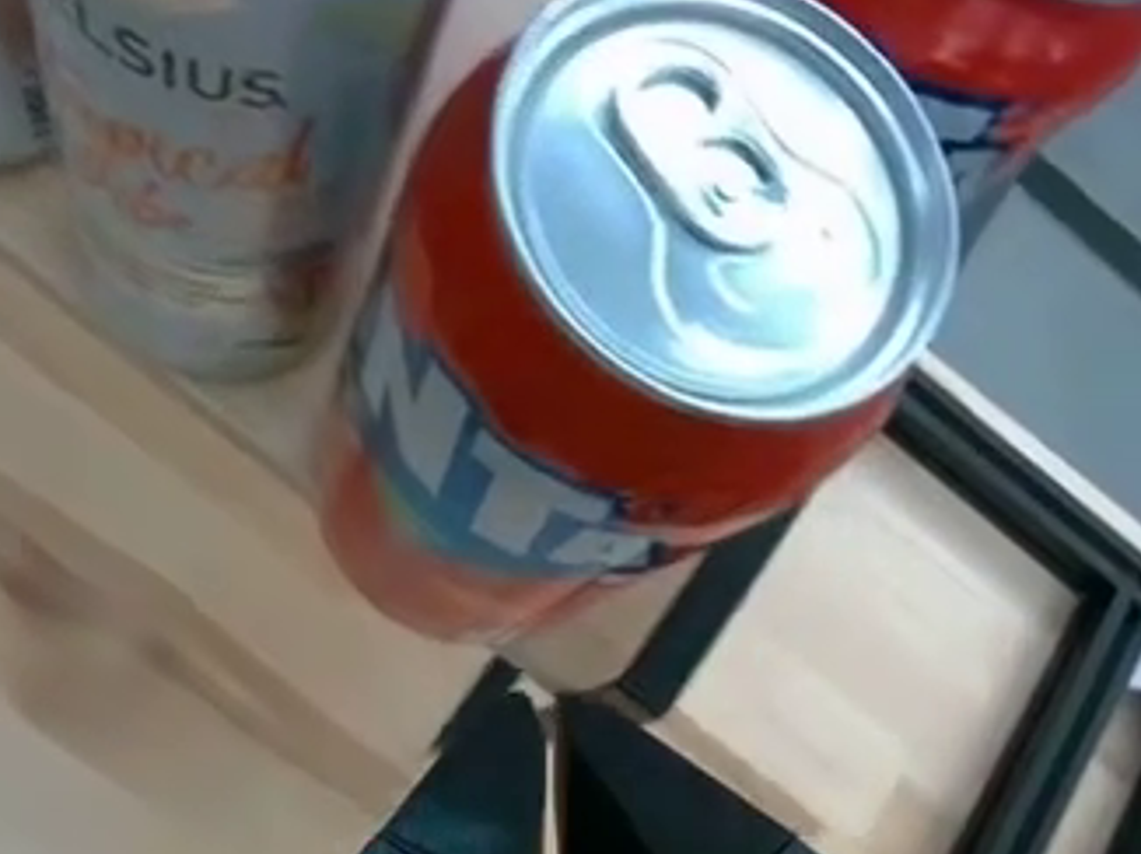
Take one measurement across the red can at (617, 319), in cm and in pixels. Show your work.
Physical size: about 5.8 cm
Edge pixels: (441, 114), (779, 506)
Apparent size = sqrt((779 - 441)^2 + (506 - 114)^2) = 518 px
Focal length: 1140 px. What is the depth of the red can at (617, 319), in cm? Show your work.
Depth = focal length * physical size / apparent size = 1140 * 5.8 / 518 = 12.8 cm
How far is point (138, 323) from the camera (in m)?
0.210
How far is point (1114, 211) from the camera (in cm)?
160.3
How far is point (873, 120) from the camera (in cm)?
12.9
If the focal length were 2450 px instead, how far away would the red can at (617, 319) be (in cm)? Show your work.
Depth = focal length * physical size / apparent size = 2450 * 5.8 / 518 = 27.4 cm
